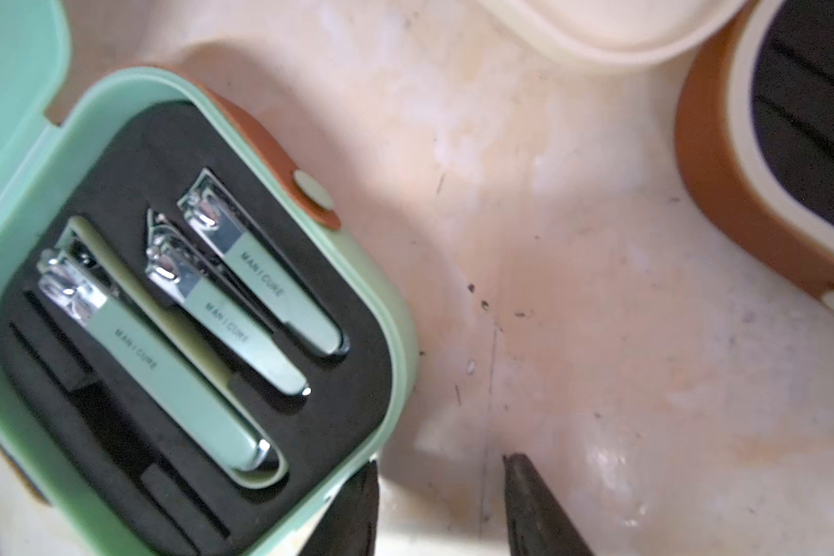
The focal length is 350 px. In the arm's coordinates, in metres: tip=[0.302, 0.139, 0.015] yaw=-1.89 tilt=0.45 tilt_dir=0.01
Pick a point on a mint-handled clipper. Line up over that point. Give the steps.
Mint-handled clipper: pixel (76, 284)
Going straight down, the gripper lands at: (440, 473)
Error right in the picture ≈ -0.095 m
Error up in the picture ≈ 0.051 m
Picture right, in the arm's axes = (cos(yaw), sin(yaw)) = (cos(-1.89), sin(-1.89)) = (-0.314, -0.949)
Picture up, in the arm's axes = (-sin(yaw), cos(yaw)) = (0.949, -0.314)
Move = error right × picture right + error up × picture up = -0.095 × (-0.314, -0.949) + 0.051 × (0.949, -0.314) = (0.078, 0.074) m
New position = tip + move = (0.302, 0.139) + (0.078, 0.074) = (0.380, 0.213) m
Length of the move = √(0.078² + 0.074²) = 0.108 m
Lined up already (within 0.02 m)? 0.108 ≥ 0.02, so no
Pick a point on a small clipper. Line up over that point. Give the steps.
Small clipper: pixel (209, 205)
Going straight down, the gripper lands at: (440, 473)
Error right in the picture ≈ -0.057 m
Error up in the picture ≈ 0.070 m
Picture right, in the arm's axes = (cos(yaw), sin(yaw)) = (cos(-1.89), sin(-1.89)) = (-0.314, -0.949)
Picture up, in the arm's axes = (-sin(yaw), cos(yaw)) = (0.949, -0.314)
Move = error right × picture right + error up × picture up = -0.057 × (-0.314, -0.949) + 0.070 × (0.949, -0.314) = (0.084, 0.032) m
New position = tip + move = (0.302, 0.139) + (0.084, 0.032) = (0.386, 0.171) m
Length of the move = √(0.084² + 0.032²) = 0.090 m
Lined up already (within 0.02 m)? 0.090 ≥ 0.02, so no
